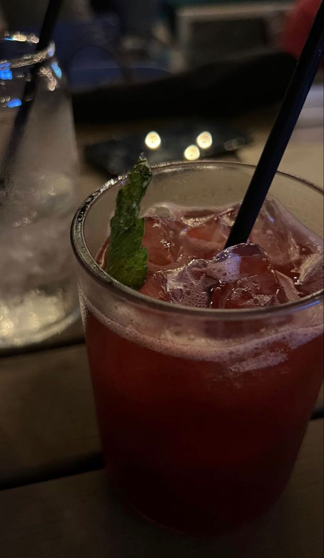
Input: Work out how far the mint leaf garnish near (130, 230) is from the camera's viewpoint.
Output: ~27.5 cm
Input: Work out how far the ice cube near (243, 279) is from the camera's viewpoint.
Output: ~27.0 cm
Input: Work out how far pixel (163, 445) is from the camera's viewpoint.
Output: ~27.0 cm
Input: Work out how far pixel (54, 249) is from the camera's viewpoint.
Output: ~38.2 cm
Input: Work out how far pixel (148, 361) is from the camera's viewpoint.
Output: ~25.5 cm
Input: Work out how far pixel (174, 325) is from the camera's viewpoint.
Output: ~24.5 cm
